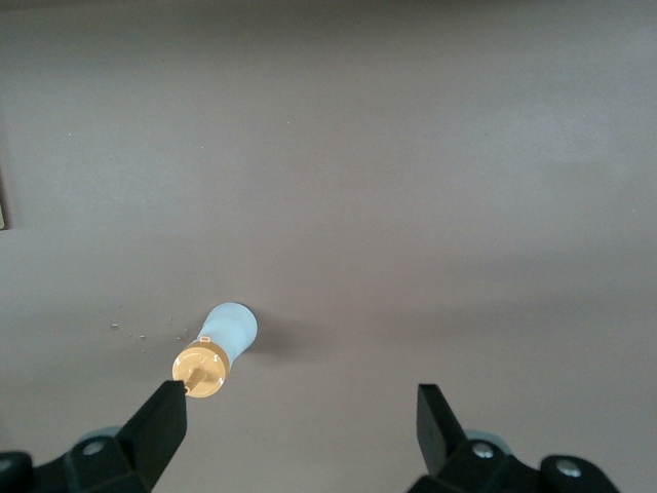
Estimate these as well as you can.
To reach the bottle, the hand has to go left.
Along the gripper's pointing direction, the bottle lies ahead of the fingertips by 28.8 cm.
